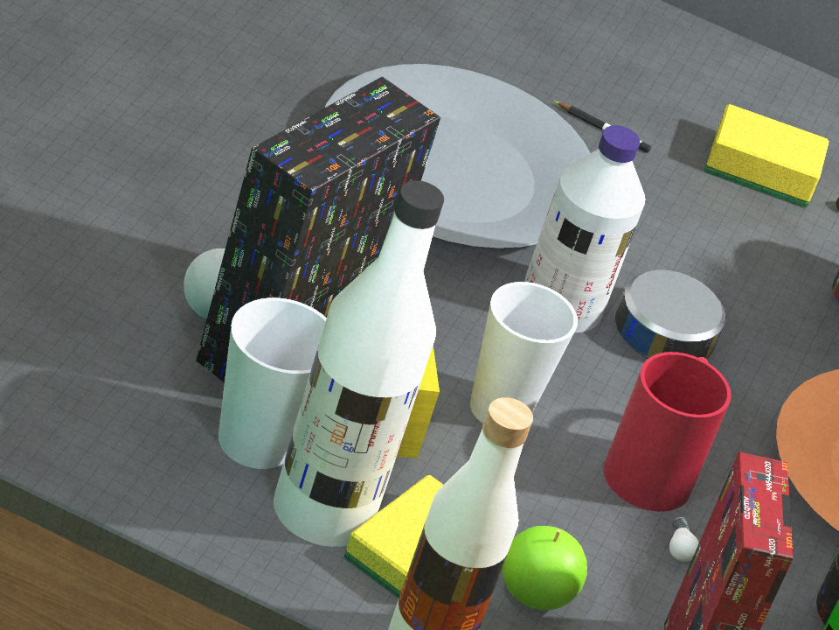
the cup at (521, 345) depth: 2.23 m
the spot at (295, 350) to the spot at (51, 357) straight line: 0.19 m
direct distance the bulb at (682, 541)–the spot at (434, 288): 0.32 m
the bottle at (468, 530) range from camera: 1.99 m
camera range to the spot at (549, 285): 2.38 m
